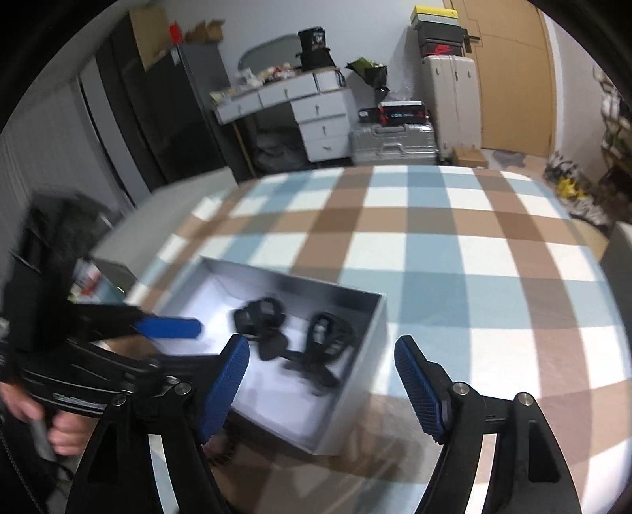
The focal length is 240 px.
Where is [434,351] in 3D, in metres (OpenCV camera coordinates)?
(0.087, 0.060, 0.169)

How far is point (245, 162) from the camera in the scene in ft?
6.13

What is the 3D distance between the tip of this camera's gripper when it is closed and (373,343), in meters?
0.03

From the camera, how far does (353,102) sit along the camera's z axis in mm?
1419

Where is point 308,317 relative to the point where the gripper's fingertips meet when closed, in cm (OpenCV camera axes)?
(-1.3, 0.1, 7.6)

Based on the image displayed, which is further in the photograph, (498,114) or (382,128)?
(498,114)

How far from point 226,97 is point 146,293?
1747 millimetres

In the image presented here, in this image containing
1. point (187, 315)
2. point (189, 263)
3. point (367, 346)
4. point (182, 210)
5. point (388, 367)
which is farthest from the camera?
point (182, 210)

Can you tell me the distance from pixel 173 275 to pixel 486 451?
0.44 metres

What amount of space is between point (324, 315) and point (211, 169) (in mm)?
2074

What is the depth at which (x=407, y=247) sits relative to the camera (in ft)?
0.85

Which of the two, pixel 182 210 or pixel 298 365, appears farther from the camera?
pixel 182 210

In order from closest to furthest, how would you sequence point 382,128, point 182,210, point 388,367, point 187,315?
point 388,367, point 187,315, point 182,210, point 382,128

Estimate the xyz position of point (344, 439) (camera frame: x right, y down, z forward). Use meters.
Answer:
(0.014, 0.108, 0.132)

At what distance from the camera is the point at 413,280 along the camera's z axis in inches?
8.84

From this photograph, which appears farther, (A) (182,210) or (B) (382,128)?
(B) (382,128)

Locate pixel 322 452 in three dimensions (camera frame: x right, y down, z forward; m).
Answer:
(0.000, 0.093, 0.102)

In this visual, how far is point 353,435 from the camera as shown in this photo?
0.14m

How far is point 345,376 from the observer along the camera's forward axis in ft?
0.56

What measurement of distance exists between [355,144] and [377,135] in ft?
0.45

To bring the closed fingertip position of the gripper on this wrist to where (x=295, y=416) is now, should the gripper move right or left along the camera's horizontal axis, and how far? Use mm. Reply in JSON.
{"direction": "left", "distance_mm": 21}

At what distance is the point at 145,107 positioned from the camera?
139.0cm

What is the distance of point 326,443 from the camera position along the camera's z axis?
0.10 meters

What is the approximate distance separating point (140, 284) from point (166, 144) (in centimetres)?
212.9

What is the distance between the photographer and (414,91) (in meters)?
1.35

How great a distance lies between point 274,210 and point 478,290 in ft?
1.08

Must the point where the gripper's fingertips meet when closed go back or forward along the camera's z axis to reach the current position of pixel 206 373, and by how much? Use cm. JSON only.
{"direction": "back", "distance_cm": 5.0}
